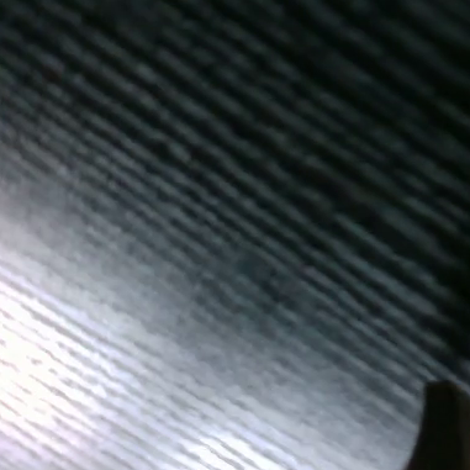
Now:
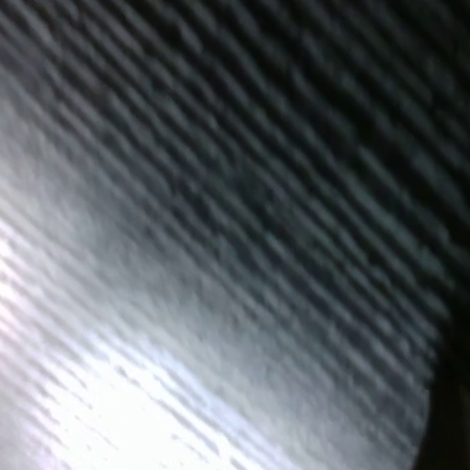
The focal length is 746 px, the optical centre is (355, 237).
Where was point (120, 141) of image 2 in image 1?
[145, 248]
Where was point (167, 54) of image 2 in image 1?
[170, 169]
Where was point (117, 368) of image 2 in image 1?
[177, 446]
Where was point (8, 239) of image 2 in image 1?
[68, 349]
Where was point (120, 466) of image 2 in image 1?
out of view
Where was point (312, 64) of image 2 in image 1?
[292, 153]
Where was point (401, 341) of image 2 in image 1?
[420, 381]
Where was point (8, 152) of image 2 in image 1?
[56, 275]
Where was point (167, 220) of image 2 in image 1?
[195, 308]
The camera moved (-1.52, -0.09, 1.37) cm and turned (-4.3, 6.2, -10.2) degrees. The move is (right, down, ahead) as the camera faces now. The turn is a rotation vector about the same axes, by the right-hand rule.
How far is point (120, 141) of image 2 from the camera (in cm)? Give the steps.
Same point in image 1: (145, 248)
Lens distortion: small
Without the rotation = (145, 248) rotated by (4.3, -6.2, 10.2) degrees = (61, 145)
Shift in x = 61 - 120 = -59 px
Pixels from centre = 61 - 355 = -294 px
Depth = (focal length * move right - pixels from centre * move ahead) / shift = (746 * (-1.52) - (-294) * 1.37) / (-59) = (-1133.92 - (-402.78)) / (-59) = -731.14 / (-59) = 12.4 cm
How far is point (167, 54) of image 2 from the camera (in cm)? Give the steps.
Same point in image 1: (170, 169)
Lens distortion: small
Without the rotation = (170, 169) rotated by (4.3, -6.2, 10.2) degrees = (100, 68)
Shift in x = 100 - 167 = -67 px
Pixels from centre = 100 - 355 = -255 px
Depth = (focal length * move right - pixels from centre * move ahead) / shift = (746 * (-1.52) - (-255) * 1.37) / (-67) = (-1133.92 - (-349.35)) / (-67) = -784.57 / (-67) = 11.7 cm
